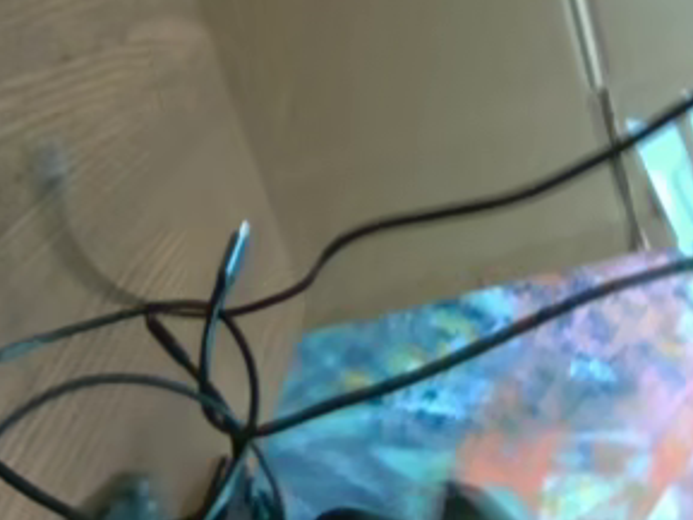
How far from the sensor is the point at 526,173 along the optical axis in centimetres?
98.9

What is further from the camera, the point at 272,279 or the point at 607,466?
the point at 607,466

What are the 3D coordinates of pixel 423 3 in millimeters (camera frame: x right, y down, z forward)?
(89, -302, 914)

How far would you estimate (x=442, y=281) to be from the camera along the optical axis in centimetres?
105.8

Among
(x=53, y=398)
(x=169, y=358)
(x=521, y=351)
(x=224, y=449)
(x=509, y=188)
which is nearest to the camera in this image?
(x=53, y=398)

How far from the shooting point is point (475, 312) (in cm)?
108.6

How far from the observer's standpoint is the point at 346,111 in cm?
97.3

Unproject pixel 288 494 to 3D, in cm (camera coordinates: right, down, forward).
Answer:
(-9.5, 37.8, 126.3)

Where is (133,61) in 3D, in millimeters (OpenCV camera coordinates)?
(-200, -186, 713)

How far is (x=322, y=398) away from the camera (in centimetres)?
118.0

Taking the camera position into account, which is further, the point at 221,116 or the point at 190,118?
the point at 221,116

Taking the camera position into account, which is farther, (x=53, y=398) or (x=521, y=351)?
(x=521, y=351)

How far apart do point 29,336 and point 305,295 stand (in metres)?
0.625

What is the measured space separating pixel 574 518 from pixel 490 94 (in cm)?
67.5

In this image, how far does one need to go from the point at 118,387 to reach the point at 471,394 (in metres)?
0.690

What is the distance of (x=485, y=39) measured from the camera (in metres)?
0.926

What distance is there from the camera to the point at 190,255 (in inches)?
29.15

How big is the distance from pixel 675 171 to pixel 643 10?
0.659 feet

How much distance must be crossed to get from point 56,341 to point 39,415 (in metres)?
0.053

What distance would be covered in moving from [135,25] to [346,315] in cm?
50.6

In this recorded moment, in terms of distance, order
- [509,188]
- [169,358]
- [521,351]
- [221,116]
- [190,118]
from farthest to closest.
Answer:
[521,351] > [509,188] > [221,116] > [190,118] > [169,358]

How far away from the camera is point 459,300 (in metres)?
1.082

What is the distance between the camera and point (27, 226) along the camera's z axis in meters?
0.497
